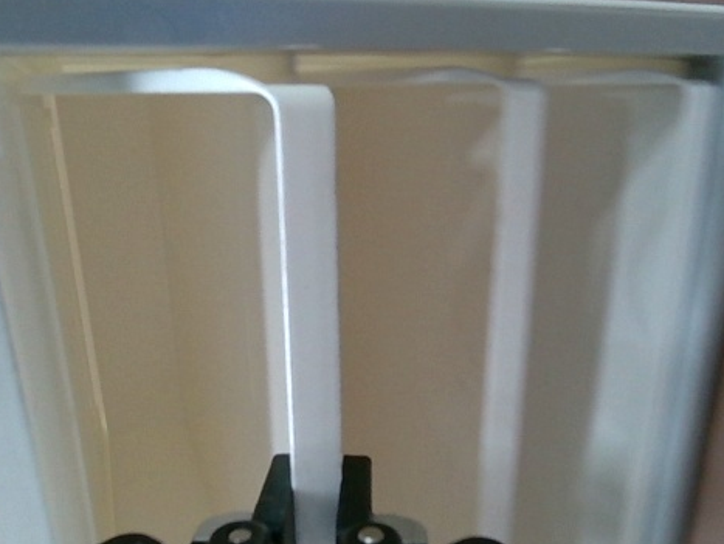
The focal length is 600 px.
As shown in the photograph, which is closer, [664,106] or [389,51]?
[389,51]

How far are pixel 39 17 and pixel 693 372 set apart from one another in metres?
0.218

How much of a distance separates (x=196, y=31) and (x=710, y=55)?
0.147 meters

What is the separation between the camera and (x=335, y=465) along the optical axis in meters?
0.139

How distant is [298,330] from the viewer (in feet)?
0.421

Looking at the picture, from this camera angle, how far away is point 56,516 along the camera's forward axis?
0.444 ft

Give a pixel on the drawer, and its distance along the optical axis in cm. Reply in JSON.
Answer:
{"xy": [309, 295], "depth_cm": 12.6}

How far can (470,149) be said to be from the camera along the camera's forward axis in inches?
7.38

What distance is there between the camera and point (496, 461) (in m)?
0.214

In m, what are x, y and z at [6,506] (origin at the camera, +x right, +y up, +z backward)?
(-0.078, -0.051, -0.129)

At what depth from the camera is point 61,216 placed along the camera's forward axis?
15.8cm

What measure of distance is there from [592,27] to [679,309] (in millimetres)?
104

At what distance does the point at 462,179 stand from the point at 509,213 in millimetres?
29

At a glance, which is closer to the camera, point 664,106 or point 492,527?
point 664,106

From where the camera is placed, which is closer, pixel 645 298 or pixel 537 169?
pixel 537 169

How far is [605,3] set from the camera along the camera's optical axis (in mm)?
153

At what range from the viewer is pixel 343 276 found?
26.1 cm

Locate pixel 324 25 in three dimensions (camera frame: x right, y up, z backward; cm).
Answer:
(-0.8, 5.1, -12.5)
